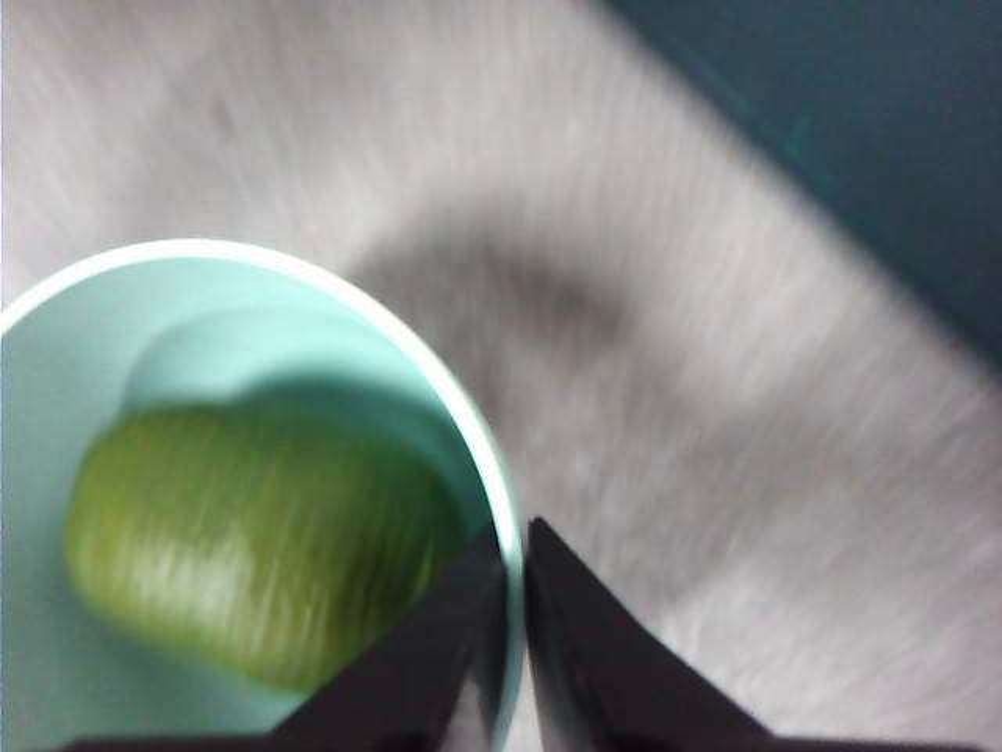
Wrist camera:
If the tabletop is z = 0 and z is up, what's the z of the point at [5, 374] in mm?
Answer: 74 millimetres
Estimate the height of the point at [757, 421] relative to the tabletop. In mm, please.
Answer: 0 millimetres
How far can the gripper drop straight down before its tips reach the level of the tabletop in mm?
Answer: 57 millimetres
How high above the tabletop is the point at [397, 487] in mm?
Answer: 51 millimetres
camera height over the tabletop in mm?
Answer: 176 millimetres
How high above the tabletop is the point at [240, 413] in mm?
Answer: 56 millimetres
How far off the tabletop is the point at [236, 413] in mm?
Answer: 56 millimetres
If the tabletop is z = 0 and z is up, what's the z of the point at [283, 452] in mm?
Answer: 60 millimetres
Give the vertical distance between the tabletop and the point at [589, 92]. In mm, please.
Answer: 0 millimetres
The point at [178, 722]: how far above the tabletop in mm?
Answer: 47 millimetres
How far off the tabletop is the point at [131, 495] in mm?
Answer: 71 millimetres
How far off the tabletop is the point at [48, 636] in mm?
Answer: 59 millimetres
